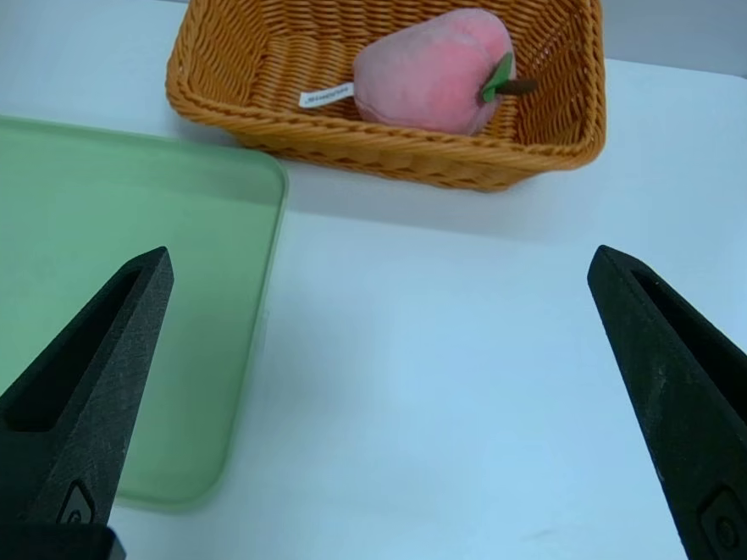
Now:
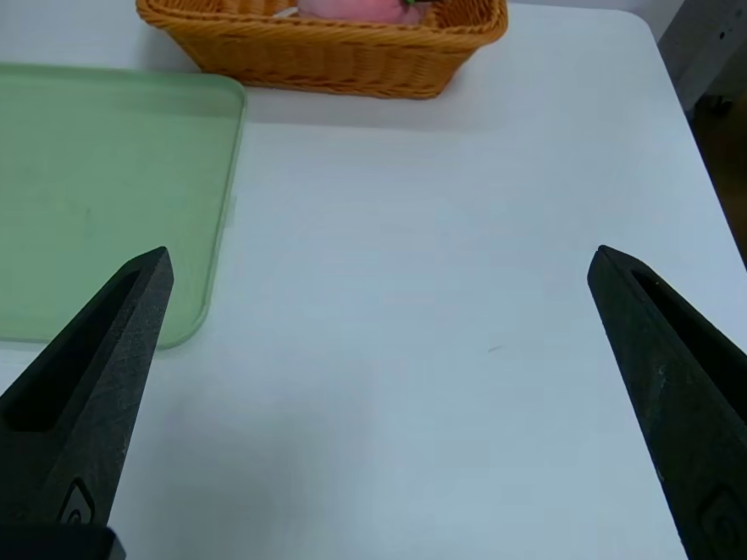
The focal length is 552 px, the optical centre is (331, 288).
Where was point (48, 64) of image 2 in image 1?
[70, 124]
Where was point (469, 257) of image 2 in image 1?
[524, 412]
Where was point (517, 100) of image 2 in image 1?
[598, 200]
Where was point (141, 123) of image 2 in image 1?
[169, 206]
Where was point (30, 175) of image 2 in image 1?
[46, 269]
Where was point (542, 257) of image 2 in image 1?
[607, 418]
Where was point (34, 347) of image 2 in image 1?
hidden
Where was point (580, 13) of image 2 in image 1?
[685, 77]
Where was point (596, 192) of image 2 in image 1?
hidden
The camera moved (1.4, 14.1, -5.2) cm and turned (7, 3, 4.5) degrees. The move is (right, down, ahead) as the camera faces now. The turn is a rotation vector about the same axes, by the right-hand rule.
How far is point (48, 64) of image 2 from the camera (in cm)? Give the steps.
Same point in image 1: (70, 124)
Lens distortion: small
With the camera's turn undone = (70, 124) rotated by (-7, -3, -4.5) degrees = (32, 214)
Disparity in y = 214 - 64 = 150 px
Pixels from centre = 214 - 288 = -74 px
Depth = (focal length * move down - pixels from centre * move ahead) / disparity = (552 * 14.1 - (-74) * (-5.2)) / 150 = (7783.2 - 384.8) / 150 = 7398.4 / 150 = 49.3 cm
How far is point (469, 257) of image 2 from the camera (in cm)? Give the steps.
Same point in image 1: (524, 412)
Lens distortion: small
With the camera's turn undone = (524, 412) rotated by (-7, -3, -4.5) degrees = (510, 467)
Disparity in y = 467 - 257 = 210 px
Pixels from centre = 467 - 288 = 179 px
Depth = (focal length * move down - pixels from centre * move ahead) / disparity = (552 * 14.1 - 179 * (-5.2)) / 210 = (7783.2 - (-930.8)) / 210 = 8714 / 210 = 41.5 cm
